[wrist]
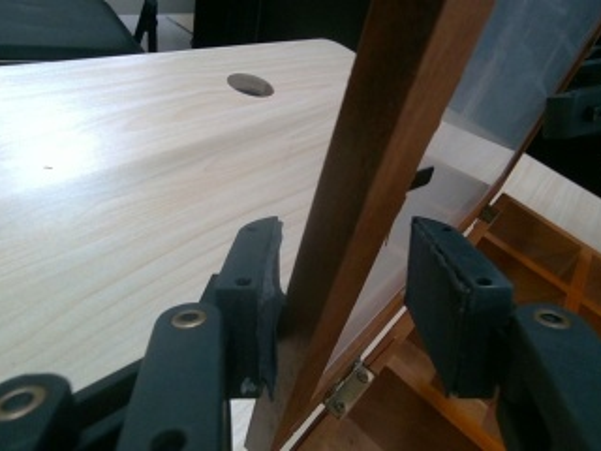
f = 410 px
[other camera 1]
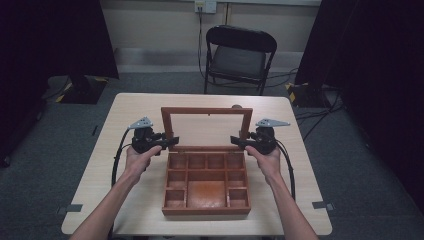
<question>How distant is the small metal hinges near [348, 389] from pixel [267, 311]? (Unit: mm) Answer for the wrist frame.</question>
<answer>86 millimetres</answer>
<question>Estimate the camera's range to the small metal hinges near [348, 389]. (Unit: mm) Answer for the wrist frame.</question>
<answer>151 millimetres</answer>
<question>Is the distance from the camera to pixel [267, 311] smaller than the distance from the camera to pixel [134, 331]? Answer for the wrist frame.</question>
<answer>Yes</answer>
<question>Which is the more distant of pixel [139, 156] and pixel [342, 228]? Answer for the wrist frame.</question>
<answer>Pixel [139, 156]</answer>
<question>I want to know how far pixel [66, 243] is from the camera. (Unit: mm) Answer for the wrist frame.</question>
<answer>223 millimetres</answer>
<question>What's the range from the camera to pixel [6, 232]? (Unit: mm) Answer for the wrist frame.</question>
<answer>217 millimetres</answer>
